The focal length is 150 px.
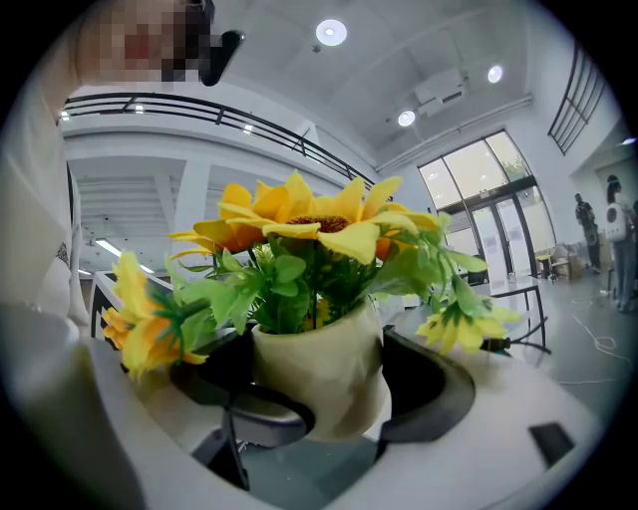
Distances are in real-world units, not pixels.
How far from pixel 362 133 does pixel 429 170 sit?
2.458 metres

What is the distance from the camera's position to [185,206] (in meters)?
0.892

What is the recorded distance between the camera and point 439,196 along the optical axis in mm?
3656

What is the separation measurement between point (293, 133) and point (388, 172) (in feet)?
13.209

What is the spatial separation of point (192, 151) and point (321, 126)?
351.9 centimetres

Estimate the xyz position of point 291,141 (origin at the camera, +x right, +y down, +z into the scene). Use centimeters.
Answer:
(-43.6, -183.1, 208.8)

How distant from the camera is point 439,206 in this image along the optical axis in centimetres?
367.2

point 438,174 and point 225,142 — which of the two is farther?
point 438,174

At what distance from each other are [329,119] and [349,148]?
104.6 centimetres

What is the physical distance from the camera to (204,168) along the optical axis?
0.964 metres

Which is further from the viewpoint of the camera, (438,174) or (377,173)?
(377,173)

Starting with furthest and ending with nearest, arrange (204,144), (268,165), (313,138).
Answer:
(313,138)
(268,165)
(204,144)

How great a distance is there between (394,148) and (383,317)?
18.338 feet

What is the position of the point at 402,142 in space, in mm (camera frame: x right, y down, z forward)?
(2838, -3783, 4005)

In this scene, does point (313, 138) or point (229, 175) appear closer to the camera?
point (229, 175)

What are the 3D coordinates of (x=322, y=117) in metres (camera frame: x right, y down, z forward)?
(0.104, -3.520, 3.048)

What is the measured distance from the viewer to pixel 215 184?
1165mm

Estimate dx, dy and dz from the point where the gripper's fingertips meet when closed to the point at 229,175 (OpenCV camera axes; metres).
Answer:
(-0.823, -0.791, 1.088)

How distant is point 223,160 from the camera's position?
106.1 centimetres

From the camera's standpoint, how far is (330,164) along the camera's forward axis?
2.681 m

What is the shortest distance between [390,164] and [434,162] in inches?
57.83

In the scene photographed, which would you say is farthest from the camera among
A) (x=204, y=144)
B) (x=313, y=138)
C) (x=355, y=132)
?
(x=355, y=132)

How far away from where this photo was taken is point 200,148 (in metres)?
0.916

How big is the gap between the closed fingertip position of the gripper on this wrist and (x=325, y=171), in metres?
2.114

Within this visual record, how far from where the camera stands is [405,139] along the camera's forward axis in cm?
391.7

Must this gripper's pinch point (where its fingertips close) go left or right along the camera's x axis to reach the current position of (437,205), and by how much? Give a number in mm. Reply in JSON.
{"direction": "right", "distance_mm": 3578}
